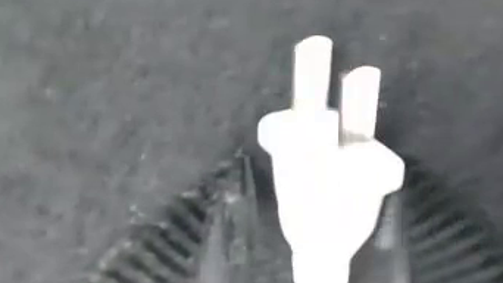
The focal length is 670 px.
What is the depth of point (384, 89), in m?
0.112
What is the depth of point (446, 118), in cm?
11.4
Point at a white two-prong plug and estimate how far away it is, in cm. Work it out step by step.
Position in the image: (336, 173)
Edge pixels: (276, 194), (403, 166)
Apparent span = √((403 - 276)² + (194 - 166)²) = 130 px
True span ≈ 2.2 cm
Depth = focal length · true span / apparent span = 670 · 2.2 / 130 = 11.3 cm
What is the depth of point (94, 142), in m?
0.116
